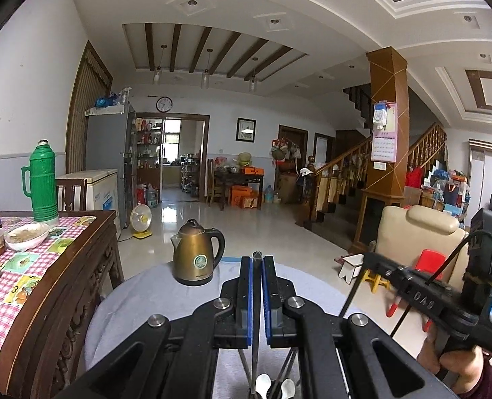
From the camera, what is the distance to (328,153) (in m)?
5.77

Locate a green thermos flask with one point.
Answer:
(42,183)

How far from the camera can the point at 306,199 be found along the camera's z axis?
3523mm

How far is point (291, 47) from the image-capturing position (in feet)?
7.25

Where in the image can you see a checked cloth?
[34,271]

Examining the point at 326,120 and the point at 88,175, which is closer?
the point at 88,175

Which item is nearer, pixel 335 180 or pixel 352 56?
pixel 352 56

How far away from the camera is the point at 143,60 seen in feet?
8.74

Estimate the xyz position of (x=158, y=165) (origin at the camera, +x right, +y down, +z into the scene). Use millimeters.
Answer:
(-1952, -762, 4310)

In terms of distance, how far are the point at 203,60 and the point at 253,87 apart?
1.03 m

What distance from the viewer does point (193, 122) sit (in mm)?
4508

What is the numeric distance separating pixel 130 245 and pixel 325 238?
2.66m

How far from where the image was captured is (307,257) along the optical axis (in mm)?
2279

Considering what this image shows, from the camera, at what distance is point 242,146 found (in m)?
4.86

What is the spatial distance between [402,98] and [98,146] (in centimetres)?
378.5

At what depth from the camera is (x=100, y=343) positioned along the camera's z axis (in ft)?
1.11

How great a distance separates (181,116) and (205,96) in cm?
73.9

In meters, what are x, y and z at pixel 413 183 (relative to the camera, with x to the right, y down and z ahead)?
(2.515, -0.266, 2.369)

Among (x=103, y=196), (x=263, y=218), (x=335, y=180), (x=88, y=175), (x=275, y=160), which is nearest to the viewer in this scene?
(x=88, y=175)
